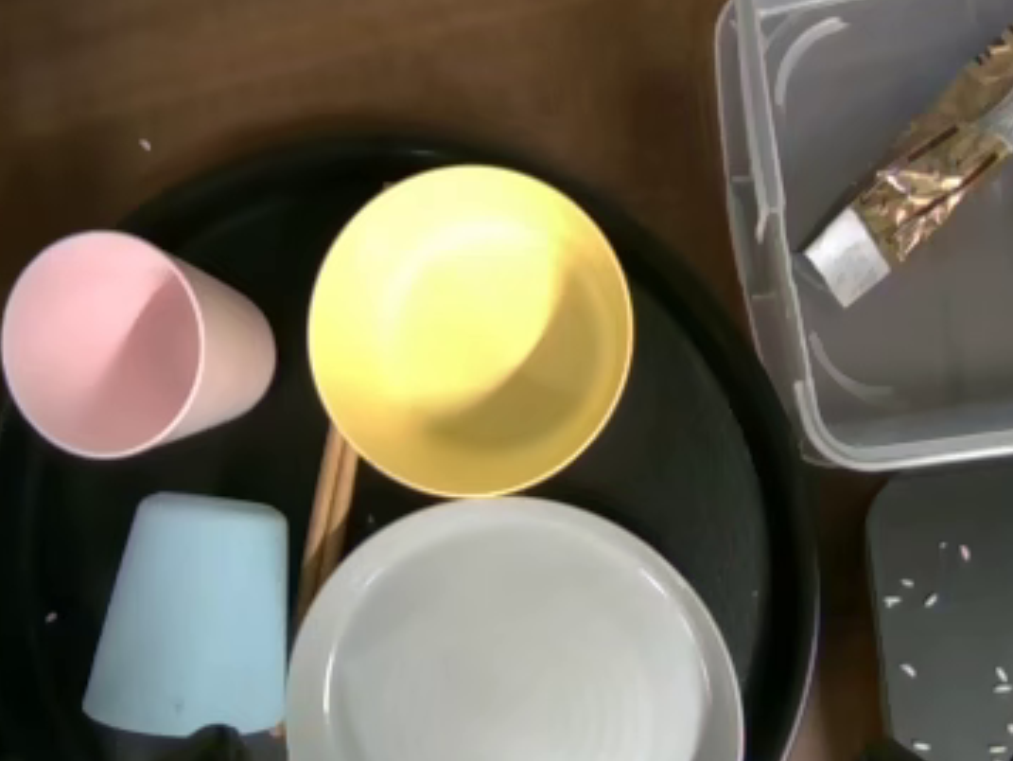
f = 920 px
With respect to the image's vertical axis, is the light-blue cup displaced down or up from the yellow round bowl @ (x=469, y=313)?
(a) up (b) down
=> (b)
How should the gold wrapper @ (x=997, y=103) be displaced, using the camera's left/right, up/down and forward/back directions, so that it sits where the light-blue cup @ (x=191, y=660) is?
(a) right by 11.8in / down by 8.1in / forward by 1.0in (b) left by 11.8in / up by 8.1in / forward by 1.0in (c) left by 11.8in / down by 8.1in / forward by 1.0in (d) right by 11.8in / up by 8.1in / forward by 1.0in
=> (c)
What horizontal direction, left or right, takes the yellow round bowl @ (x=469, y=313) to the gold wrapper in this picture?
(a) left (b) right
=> (b)
